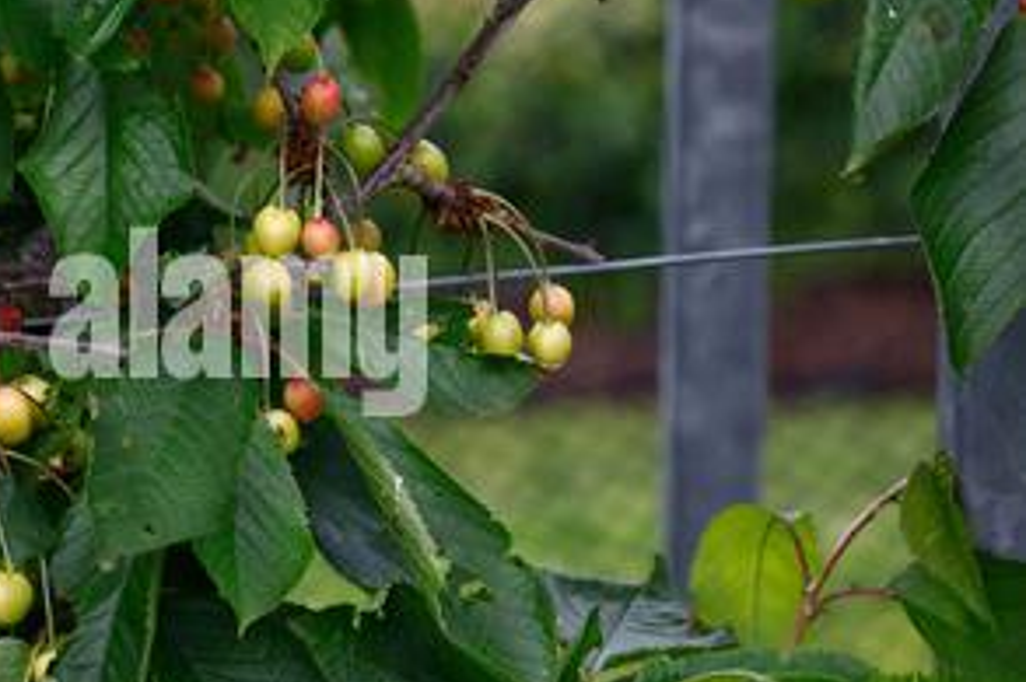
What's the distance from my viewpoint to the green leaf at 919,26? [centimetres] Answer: Looks like 142.6 cm.
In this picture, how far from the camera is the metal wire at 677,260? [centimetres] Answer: Maybe 167.4 cm.
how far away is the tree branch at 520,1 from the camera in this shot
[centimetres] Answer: About 147.4 cm.
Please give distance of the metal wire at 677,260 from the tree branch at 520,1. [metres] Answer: Roughly 0.234 m in a straight line.
